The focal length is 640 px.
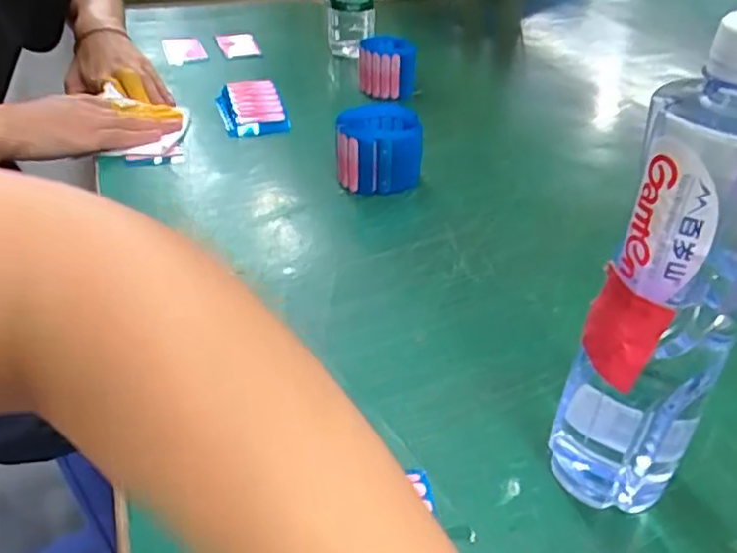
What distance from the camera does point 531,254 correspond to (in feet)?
1.669

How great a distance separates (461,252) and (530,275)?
5.8 centimetres

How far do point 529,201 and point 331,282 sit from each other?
22.3 cm

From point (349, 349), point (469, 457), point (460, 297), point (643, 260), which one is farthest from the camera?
point (460, 297)

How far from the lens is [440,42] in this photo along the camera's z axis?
4.388 feet

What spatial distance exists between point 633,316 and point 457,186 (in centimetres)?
36.9

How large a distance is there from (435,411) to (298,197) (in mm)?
271

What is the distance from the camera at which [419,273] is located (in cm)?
49.0

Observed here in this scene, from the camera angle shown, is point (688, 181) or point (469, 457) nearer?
point (688, 181)

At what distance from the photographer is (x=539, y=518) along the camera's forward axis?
0.319 meters

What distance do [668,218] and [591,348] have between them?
77mm

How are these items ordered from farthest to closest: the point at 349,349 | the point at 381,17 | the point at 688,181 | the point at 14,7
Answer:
the point at 381,17 → the point at 14,7 → the point at 349,349 → the point at 688,181

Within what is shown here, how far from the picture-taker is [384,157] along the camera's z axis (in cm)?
56.9

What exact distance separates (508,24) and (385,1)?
0.354 metres

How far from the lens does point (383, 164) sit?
0.573 metres

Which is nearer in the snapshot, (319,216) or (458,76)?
(319,216)

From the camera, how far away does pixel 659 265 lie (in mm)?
240

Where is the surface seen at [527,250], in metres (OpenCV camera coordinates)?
(0.128, -0.021, 0.513)

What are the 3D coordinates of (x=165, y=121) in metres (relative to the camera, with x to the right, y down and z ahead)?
(-0.213, -0.162, 0.665)

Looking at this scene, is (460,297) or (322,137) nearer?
(460,297)

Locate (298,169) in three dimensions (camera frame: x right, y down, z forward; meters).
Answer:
(-0.070, -0.107, 0.633)

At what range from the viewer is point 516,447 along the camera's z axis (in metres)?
0.352

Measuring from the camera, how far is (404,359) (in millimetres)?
404
